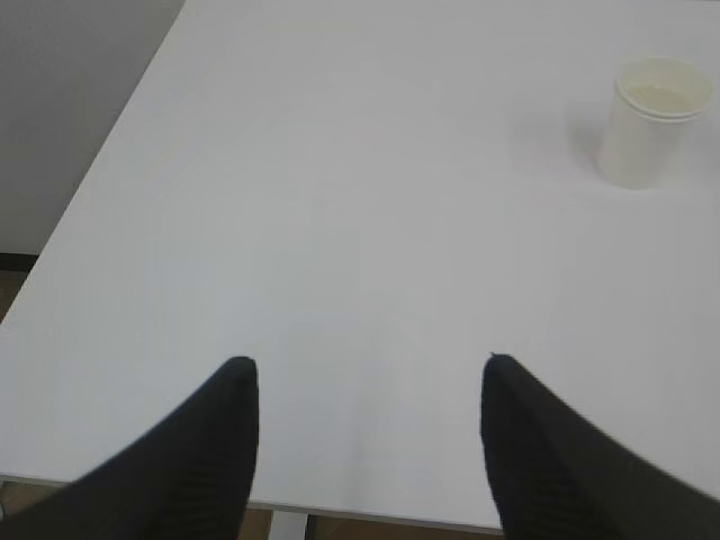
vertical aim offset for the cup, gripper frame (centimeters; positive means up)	3.4
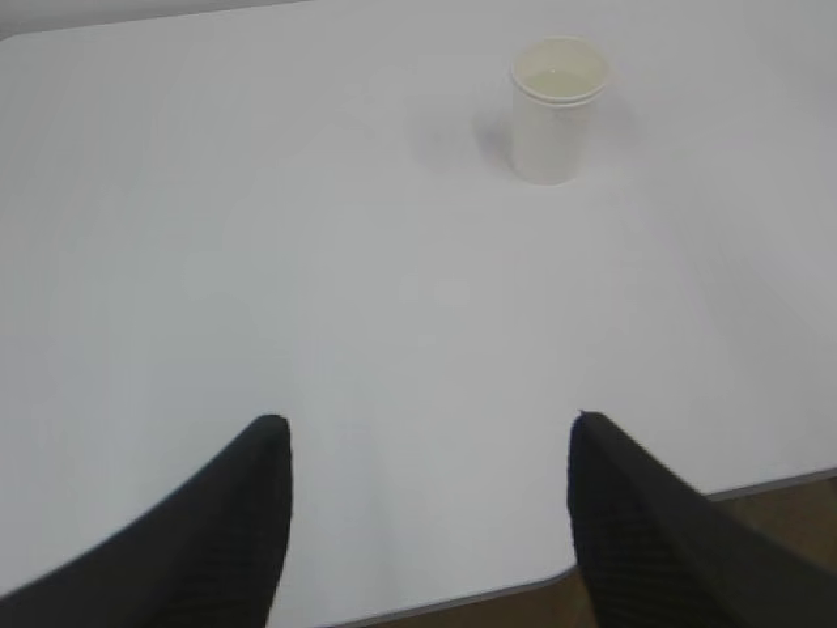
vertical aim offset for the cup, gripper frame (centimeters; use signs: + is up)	5.4
